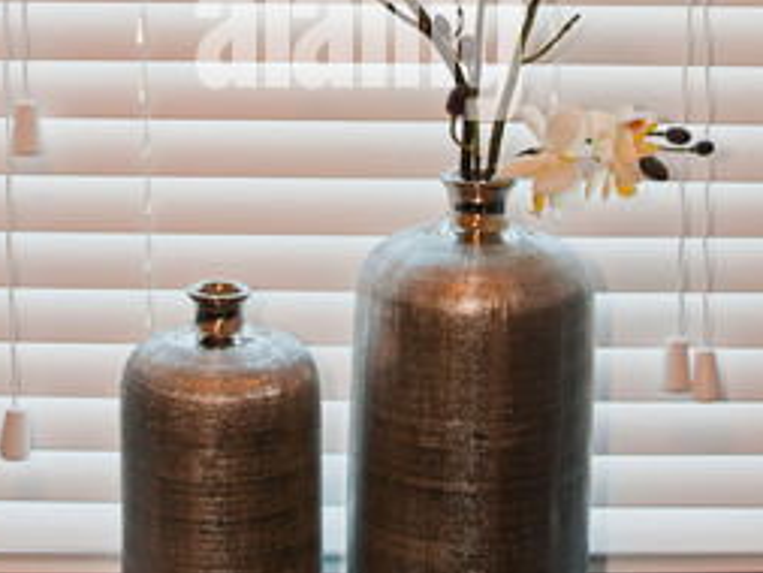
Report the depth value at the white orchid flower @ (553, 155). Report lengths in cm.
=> 155.7 centimetres.
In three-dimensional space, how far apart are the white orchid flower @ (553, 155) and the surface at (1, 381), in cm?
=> 49.5 centimetres.
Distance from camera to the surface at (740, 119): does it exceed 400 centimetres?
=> No.
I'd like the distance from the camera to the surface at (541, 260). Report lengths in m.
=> 1.605 metres.
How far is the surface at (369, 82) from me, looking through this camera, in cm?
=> 176.7 centimetres.
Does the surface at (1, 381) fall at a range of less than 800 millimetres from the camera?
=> No.
